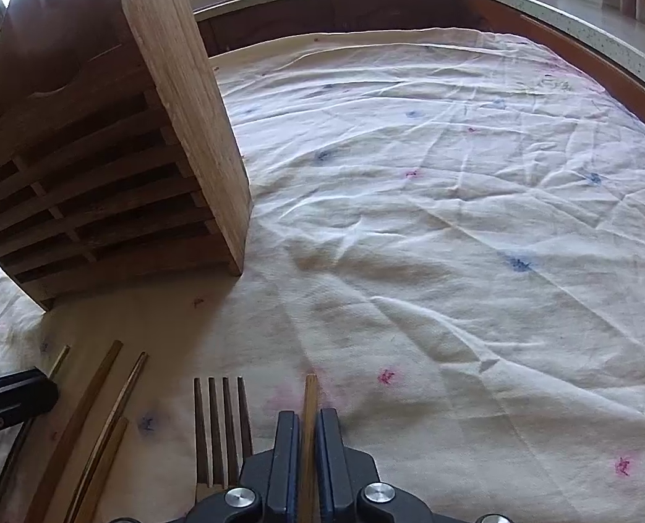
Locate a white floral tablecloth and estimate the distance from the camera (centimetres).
[480, 221], 17.4 cm
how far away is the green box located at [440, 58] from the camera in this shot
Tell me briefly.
This photo doesn't show any green box.
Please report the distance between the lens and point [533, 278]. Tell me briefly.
Approximately 14.7 cm.
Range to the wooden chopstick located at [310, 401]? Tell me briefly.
The depth is 12.8 cm.
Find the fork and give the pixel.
[215, 435]
